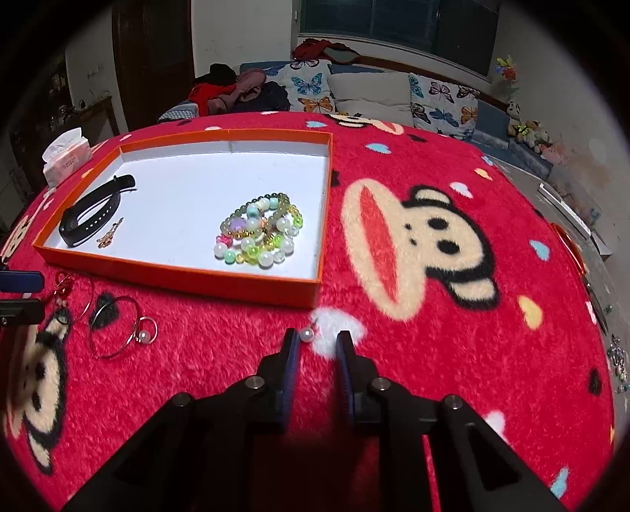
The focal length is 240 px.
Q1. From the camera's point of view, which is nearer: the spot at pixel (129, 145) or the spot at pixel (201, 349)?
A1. spot at pixel (201, 349)

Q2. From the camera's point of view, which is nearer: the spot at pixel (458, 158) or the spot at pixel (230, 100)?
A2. spot at pixel (458, 158)

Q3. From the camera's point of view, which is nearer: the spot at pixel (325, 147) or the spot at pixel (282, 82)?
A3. spot at pixel (325, 147)

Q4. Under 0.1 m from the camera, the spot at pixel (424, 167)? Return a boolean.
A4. false

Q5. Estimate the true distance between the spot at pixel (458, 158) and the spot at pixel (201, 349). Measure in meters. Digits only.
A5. 0.396

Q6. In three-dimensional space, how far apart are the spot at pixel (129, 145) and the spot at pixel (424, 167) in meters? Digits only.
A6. 0.397

